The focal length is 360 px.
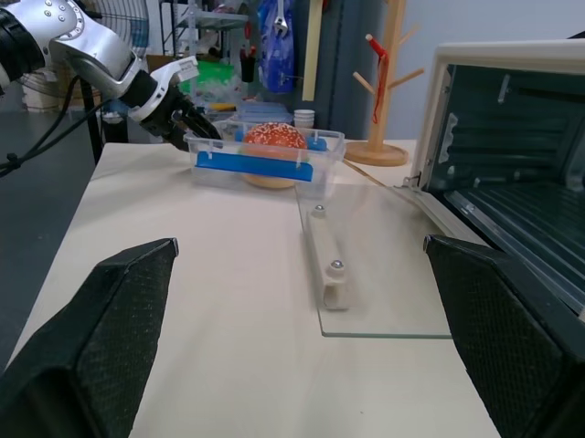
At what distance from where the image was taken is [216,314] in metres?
0.263

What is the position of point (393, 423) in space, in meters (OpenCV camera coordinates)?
(0.055, 0.108, 0.187)

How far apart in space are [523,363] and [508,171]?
0.432 metres

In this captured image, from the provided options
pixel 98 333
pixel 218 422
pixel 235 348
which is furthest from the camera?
pixel 235 348

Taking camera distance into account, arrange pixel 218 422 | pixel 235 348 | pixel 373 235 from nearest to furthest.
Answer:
pixel 218 422, pixel 235 348, pixel 373 235

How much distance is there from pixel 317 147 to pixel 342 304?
1.110 feet

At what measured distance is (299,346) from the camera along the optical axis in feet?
0.778

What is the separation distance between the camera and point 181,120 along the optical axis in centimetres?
47.0

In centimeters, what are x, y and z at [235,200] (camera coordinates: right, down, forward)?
(-6.7, -2.2, 46.4)

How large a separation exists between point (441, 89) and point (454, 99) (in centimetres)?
1.8

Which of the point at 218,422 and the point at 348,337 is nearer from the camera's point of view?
the point at 218,422

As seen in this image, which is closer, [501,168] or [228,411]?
[228,411]

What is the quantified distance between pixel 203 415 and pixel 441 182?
35.5cm

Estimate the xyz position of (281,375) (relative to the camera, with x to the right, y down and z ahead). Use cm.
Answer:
(-0.4, 9.4, 21.5)

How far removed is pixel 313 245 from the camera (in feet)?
1.021

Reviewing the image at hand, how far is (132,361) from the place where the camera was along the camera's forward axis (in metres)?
0.073

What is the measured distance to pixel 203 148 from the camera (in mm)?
453

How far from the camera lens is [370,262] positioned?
1.097 ft

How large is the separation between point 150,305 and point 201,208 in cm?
36.1

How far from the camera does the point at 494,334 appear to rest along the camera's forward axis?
0.072m

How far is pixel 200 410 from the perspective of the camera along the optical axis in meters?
0.192

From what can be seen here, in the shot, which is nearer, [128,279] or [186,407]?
[128,279]

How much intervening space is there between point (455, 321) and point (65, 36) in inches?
17.45
